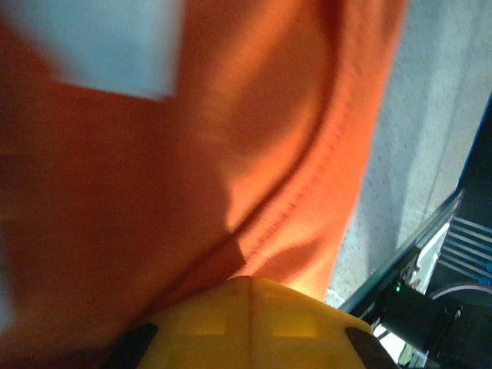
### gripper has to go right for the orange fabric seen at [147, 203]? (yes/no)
no

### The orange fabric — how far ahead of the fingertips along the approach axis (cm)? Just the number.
0.6

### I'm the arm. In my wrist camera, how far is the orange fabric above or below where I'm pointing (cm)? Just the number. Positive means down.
-2.9

